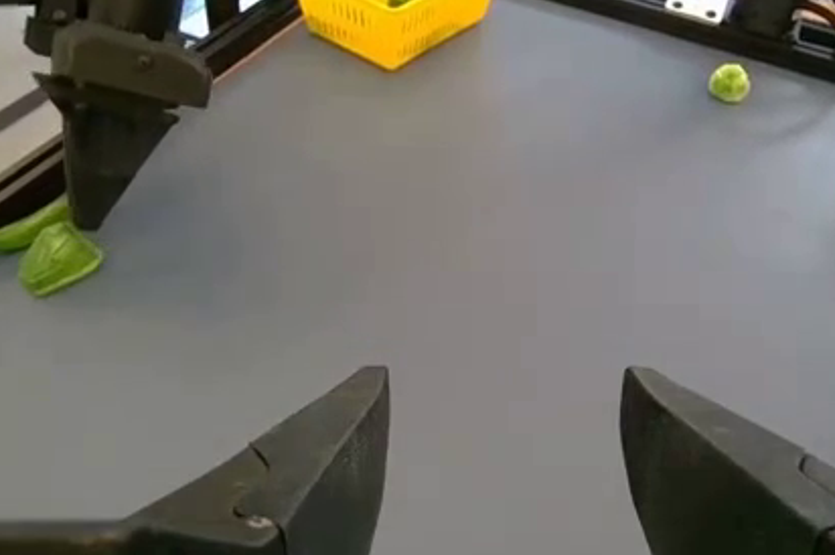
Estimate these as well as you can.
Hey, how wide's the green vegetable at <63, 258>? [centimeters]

3.7cm

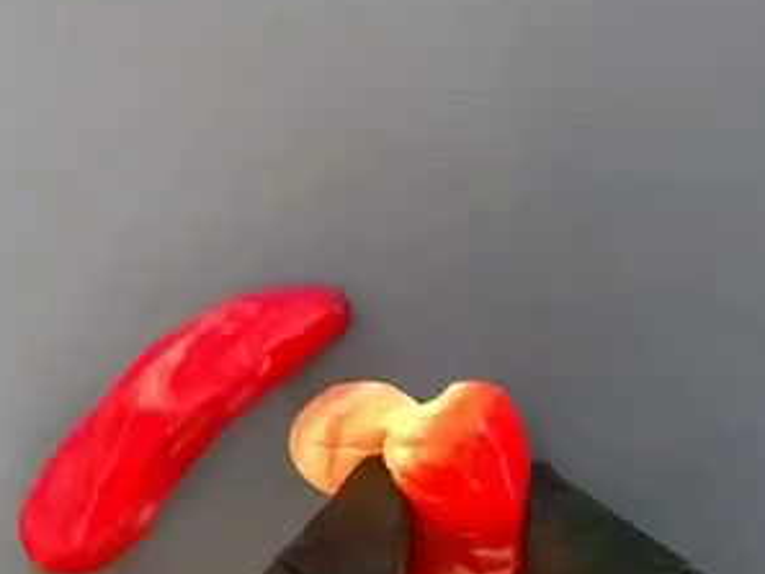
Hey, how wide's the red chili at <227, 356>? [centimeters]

1.5cm

